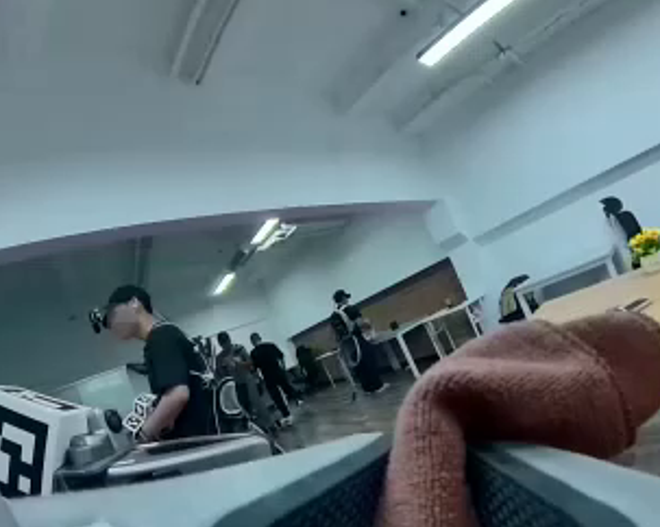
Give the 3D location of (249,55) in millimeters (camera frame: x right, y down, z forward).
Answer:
(-773, -1756, 2665)

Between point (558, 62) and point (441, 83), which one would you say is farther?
point (441, 83)

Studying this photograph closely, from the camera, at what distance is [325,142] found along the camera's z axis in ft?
10.44

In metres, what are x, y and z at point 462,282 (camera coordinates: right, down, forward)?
(1.722, 0.245, 4.049)

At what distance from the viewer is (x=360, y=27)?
2.65 metres

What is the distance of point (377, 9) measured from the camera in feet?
8.14

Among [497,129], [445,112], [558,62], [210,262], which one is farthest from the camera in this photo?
[210,262]

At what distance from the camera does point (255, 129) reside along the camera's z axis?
9.120 ft

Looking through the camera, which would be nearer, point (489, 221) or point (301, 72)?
point (301, 72)

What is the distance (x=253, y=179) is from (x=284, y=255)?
14.579 feet

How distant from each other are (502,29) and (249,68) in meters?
2.51

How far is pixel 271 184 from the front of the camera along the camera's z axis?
2673 millimetres

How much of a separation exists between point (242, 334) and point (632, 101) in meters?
7.17

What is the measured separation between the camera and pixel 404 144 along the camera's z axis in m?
3.90

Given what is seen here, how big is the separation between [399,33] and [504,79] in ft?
4.66

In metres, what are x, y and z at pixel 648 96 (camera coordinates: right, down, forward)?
(2.917, -1.716, 1.990)

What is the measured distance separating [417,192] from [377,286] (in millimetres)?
2099

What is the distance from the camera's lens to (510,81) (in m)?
3.08

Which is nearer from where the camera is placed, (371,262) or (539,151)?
(539,151)

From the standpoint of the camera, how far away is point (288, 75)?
3.02 m

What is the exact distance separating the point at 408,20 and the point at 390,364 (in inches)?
200.39

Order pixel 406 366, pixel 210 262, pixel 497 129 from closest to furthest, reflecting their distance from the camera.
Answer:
pixel 497 129
pixel 406 366
pixel 210 262

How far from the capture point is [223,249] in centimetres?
626.1
